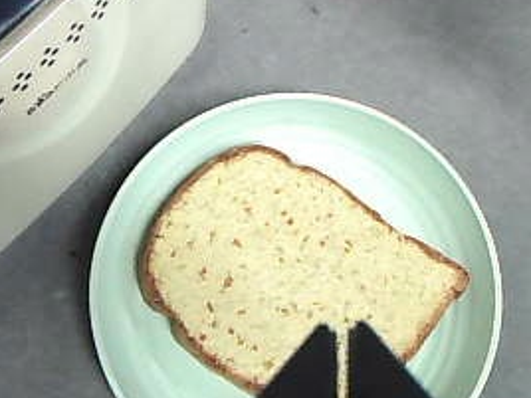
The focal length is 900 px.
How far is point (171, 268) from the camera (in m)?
0.435
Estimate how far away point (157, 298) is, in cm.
43.0
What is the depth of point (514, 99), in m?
0.530
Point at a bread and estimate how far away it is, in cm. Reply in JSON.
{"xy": [264, 250], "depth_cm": 45.4}
